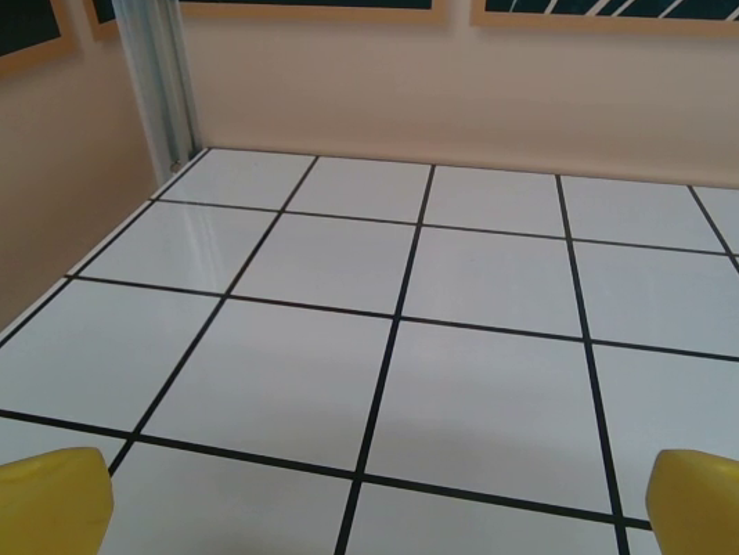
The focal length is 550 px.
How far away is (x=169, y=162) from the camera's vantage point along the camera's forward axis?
513 millimetres

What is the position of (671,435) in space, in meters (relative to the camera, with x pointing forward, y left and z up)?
(0.234, -0.130, -0.068)

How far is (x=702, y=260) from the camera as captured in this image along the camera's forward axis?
0.341m

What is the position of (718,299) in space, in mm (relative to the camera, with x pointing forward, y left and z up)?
(308, -199, -13)

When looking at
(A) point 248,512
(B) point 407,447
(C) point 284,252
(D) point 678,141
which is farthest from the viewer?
(D) point 678,141

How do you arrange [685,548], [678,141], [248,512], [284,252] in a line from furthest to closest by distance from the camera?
[678,141]
[284,252]
[248,512]
[685,548]

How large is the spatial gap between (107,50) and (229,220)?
0.613 ft

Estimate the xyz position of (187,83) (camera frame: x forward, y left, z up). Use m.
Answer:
(0.501, 0.167, 0.178)

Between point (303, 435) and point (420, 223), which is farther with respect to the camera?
point (420, 223)

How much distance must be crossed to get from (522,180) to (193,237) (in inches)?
9.95

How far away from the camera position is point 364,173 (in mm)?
445

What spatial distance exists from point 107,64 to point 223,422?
338 millimetres

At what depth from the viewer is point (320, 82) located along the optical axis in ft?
1.580

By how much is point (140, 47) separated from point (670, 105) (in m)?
0.439

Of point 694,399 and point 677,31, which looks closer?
point 694,399

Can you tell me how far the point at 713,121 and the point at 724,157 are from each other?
3.4cm

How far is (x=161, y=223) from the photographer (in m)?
0.384

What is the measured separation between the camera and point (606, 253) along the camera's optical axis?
348 millimetres

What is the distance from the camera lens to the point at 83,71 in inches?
16.18

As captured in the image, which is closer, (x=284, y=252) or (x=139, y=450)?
(x=139, y=450)

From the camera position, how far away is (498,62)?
1.452 ft

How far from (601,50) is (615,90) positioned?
0.113ft

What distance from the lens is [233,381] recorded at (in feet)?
0.862
